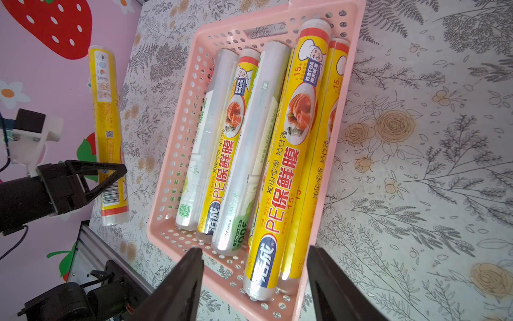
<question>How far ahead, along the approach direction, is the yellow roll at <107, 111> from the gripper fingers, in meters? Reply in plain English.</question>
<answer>Moving straight along its axis, the tool tip reaches the level of the yellow roll at <107, 111> after 0.251 m.</answer>
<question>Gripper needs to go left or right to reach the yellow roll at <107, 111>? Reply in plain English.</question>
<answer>With the gripper as reference, the yellow roll at <107, 111> sits to the left.</answer>
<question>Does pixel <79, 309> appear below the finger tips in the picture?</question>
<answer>Yes.</answer>
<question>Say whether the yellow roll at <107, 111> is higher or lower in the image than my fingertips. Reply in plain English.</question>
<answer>In the image, the yellow roll at <107, 111> appears higher than the fingertips.</answer>
